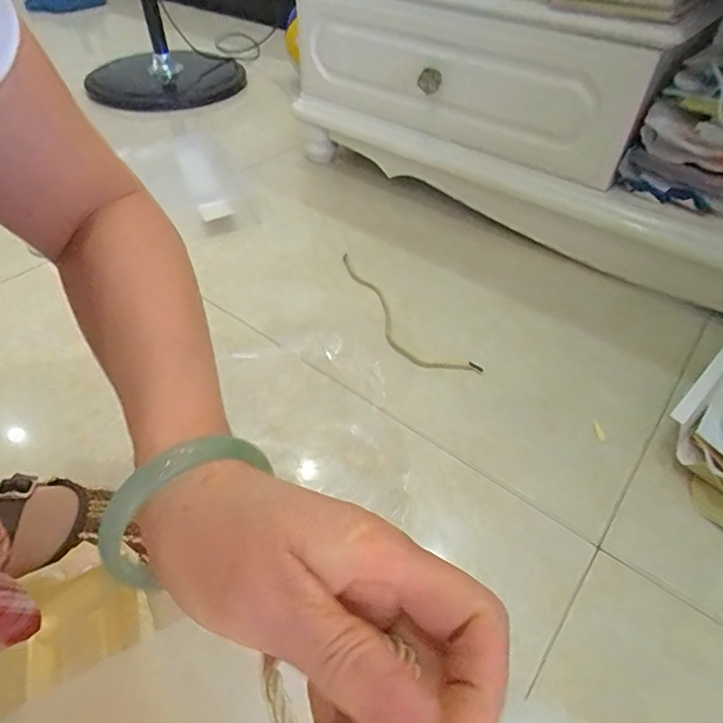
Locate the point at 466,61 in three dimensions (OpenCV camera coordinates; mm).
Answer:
(148, -421, 703)

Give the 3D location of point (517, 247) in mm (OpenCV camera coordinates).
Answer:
(251, -184, 807)

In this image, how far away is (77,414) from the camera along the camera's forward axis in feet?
1.77

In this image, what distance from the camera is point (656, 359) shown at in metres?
0.63

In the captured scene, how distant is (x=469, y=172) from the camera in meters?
0.79

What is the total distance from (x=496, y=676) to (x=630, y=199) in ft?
2.28

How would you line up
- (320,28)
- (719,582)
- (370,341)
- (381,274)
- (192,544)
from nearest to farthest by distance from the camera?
(192,544), (719,582), (370,341), (381,274), (320,28)

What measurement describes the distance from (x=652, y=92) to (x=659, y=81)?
0.61 inches

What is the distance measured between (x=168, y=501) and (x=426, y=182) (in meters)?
0.80

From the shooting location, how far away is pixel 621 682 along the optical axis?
37.1 centimetres

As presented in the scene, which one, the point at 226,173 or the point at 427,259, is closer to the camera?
the point at 427,259

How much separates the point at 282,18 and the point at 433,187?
0.97 meters

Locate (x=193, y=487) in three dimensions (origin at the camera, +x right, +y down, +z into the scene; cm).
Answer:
(-5.6, 4.2, 16.6)

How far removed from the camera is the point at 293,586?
14.3 cm

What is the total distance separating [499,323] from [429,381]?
15.4 centimetres

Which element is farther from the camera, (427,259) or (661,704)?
(427,259)

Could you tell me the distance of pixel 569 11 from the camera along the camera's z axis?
0.59m

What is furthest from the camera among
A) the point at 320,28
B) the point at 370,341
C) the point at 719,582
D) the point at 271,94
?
the point at 271,94

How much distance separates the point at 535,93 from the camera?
0.64 meters

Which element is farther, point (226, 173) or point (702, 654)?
point (226, 173)

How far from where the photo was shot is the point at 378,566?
14.9 cm

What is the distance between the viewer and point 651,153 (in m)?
0.64

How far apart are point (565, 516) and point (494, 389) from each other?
6.37 inches
